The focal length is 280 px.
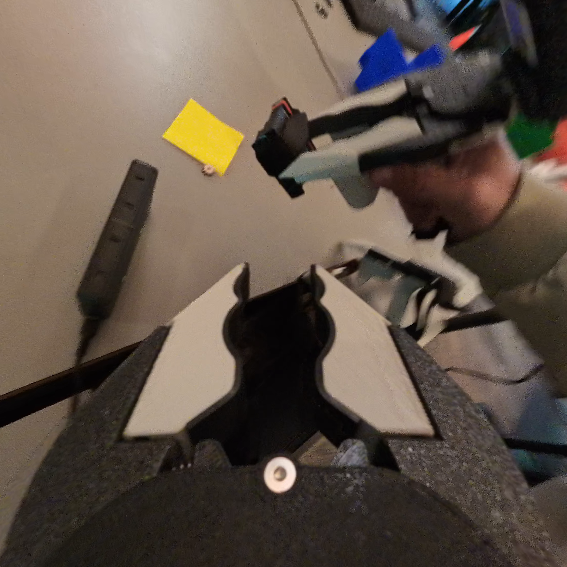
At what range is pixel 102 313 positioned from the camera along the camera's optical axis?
0.718ft

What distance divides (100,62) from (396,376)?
0.429 m

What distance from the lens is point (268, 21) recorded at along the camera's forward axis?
0.507m

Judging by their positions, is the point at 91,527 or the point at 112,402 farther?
the point at 112,402

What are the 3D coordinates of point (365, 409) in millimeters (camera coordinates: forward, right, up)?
(66, 20, -30)

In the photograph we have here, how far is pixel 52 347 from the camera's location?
0.713 ft

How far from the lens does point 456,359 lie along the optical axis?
1.697 meters

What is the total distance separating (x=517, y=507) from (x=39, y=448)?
0.272m

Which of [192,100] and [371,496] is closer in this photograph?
[371,496]

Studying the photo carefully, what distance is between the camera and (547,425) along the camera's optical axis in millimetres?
2049

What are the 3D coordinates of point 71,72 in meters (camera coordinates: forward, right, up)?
(0.297, -0.218, 0.217)

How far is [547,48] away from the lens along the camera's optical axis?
0.498 feet

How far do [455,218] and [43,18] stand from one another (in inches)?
17.73

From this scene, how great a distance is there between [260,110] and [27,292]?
37.6 cm

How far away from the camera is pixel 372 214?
496mm

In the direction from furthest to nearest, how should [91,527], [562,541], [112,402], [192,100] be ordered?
1. [192,100]
2. [562,541]
3. [112,402]
4. [91,527]

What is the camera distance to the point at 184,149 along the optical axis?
1.106ft

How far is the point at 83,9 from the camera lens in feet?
1.073

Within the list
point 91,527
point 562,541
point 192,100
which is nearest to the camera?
point 91,527

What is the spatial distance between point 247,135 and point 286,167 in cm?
21.8

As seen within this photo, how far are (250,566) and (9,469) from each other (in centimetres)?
24.6

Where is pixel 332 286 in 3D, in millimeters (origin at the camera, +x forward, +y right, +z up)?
(115, 21, -1)
